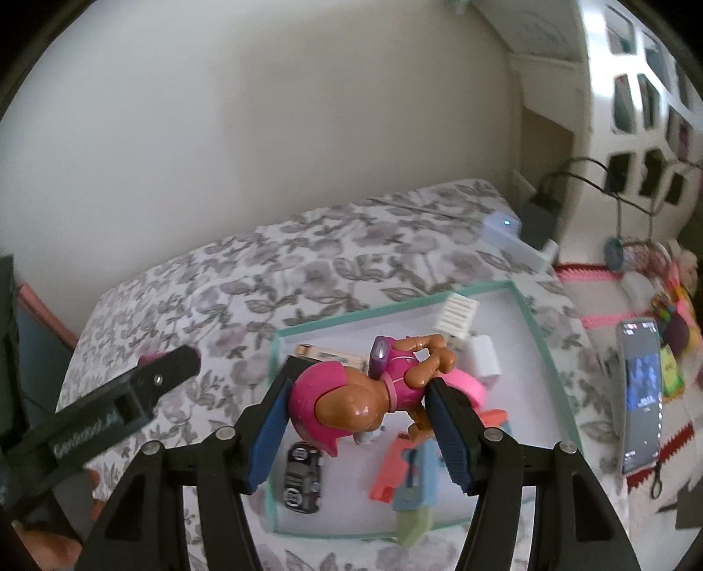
The distance from the camera to point (567, 225) is 27.4 cm.
The distance from the camera to point (542, 203) is 25.4 cm.
The distance from the camera to point (317, 520) is 20.3 cm.
The distance from the camera to point (283, 228) is 51.3 cm.
The distance from the camera to point (353, 386) is 10.2 cm.
The distance from the camera to point (266, 193) is 53.5 cm.
The estimated depth of point (494, 454) from the camera is 6.3 cm.
